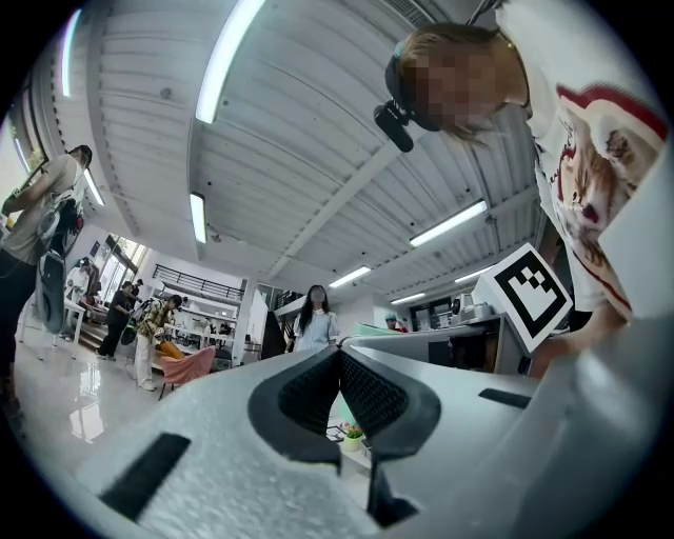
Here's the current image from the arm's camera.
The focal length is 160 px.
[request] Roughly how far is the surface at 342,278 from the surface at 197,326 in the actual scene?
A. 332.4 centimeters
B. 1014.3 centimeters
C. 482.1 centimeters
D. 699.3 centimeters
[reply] A
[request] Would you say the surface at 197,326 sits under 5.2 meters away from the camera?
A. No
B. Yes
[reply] B
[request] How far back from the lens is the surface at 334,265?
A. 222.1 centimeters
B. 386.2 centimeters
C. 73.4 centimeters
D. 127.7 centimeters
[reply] B
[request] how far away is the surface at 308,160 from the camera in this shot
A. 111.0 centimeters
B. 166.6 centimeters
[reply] B
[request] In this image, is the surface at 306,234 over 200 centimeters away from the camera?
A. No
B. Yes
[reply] B
